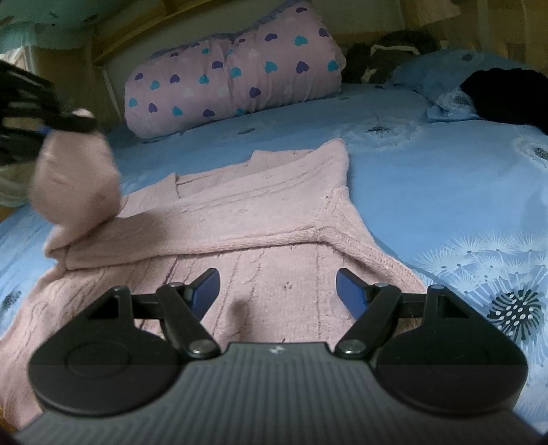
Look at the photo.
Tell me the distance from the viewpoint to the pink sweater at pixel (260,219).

About 0.25 m.

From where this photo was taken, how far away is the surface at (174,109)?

Looks like 0.82 m.

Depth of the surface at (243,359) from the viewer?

It's roughly 0.05 m from the lens.

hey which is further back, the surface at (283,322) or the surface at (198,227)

The surface at (198,227) is deeper.

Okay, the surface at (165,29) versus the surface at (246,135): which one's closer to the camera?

The surface at (246,135) sits closer.

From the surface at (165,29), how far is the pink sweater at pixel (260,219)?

Estimated: 1.54 m.

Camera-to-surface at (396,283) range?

That's 0.14 m.

